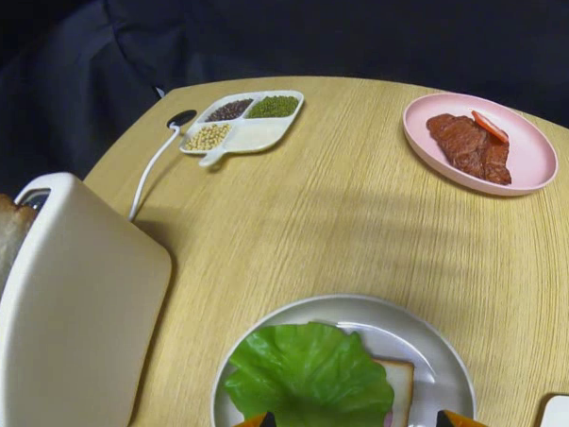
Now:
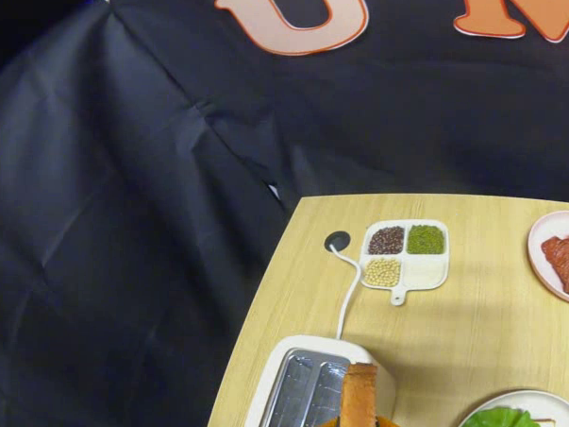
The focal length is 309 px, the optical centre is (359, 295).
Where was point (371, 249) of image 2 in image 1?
[208, 119]
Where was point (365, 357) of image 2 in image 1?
[72, 194]
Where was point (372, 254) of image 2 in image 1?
[206, 122]
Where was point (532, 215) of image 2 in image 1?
[421, 96]
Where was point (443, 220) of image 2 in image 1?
[304, 92]
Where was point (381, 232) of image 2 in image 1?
[228, 105]
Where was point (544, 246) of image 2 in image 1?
[430, 121]
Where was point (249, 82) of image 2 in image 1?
out of view
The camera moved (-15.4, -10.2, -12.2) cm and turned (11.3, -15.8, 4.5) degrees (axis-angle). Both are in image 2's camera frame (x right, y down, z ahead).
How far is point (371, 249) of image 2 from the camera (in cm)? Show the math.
Same point in image 1: (208, 119)
Lens distortion: too large to triangulate
Estimated depth ≈ 55.9 cm
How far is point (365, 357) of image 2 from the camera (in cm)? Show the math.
Same point in image 1: (72, 194)
Lens distortion: too large to triangulate
Estimated depth ≈ 30.1 cm
